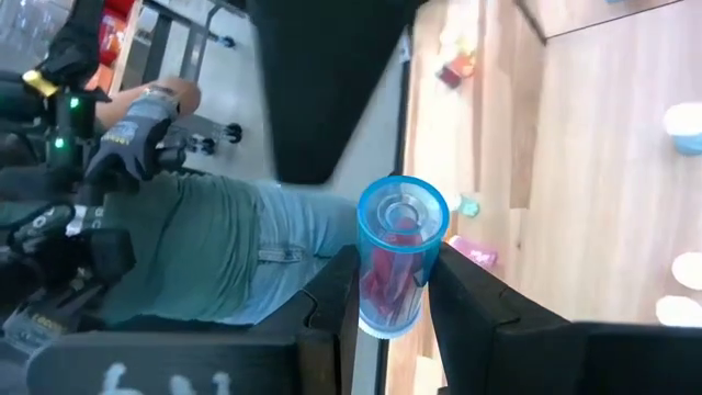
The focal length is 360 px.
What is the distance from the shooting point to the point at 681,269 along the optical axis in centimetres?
30.4

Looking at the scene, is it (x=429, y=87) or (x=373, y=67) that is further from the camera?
(x=429, y=87)

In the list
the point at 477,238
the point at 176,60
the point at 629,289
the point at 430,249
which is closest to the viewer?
the point at 430,249

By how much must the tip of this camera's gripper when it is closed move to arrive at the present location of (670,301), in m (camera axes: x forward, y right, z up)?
(0.195, 0.262, -0.069)

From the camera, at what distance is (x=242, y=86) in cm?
292.6

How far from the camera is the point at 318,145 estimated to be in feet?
0.22

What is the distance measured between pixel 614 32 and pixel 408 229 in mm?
454

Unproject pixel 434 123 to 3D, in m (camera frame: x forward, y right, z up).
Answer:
(0.595, 0.134, 0.127)

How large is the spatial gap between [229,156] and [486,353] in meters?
2.93

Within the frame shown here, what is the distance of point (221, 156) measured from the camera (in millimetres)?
2881

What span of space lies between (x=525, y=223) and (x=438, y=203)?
41.6 centimetres

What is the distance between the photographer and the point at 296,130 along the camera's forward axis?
0.213 ft

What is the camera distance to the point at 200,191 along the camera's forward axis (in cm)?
66.0

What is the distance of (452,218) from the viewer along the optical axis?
52.9 cm

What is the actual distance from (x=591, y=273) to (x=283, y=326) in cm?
38.5

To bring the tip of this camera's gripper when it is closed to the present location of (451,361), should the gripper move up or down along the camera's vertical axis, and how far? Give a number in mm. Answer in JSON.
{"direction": "down", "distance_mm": 20}

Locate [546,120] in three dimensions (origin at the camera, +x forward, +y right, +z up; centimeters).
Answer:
(41.9, 22.8, 9.4)

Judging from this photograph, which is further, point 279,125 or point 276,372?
point 279,125

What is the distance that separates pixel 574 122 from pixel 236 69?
312.6cm

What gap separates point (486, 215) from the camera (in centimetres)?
49.3

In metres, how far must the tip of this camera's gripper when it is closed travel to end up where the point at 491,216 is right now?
0.42

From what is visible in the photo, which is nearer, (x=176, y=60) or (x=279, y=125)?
(x=279, y=125)

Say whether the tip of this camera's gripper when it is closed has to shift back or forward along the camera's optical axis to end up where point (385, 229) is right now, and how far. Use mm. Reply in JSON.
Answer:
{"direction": "back", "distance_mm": 24}

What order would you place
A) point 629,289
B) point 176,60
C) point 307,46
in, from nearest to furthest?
point 307,46
point 629,289
point 176,60

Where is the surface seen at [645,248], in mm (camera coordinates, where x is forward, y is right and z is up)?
(325, 268, -45)

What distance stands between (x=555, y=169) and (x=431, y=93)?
0.919ft

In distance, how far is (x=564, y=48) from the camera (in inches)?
16.80
